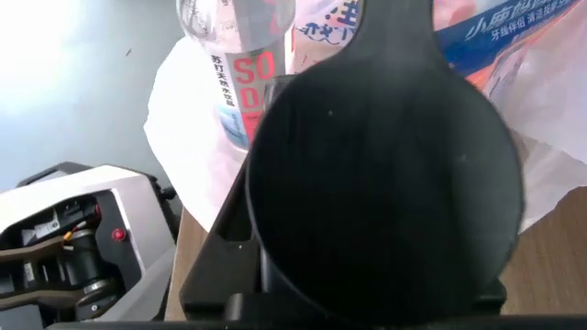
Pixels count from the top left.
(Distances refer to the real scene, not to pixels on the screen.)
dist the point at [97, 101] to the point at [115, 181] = 53.4cm
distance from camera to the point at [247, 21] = 13.4cm
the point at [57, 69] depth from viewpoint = 123.5cm
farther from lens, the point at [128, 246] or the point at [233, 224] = The point at [128, 246]
